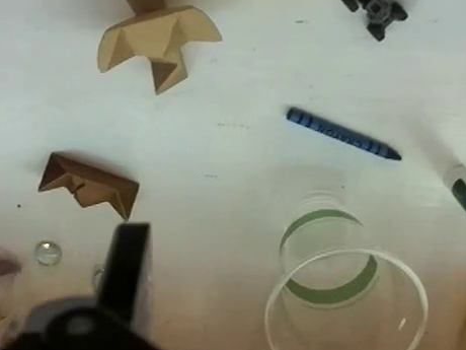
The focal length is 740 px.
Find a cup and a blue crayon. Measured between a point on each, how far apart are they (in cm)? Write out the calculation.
Cup: pixel (346, 309), depth ≈ 54.5 cm
Blue crayon: pixel (297, 117), depth ≈ 48.8 cm
Offset in the image plane ≈ 14.5 cm
Depth offset = 54.5 - 48.8 = 5.7 cm
Straight-line distance = √(offset in the image plane² + depth offset²) = √(14.5² + 5.7²) = 15.6 cm
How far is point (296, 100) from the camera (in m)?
0.490
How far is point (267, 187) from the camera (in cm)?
51.4
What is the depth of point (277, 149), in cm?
50.3
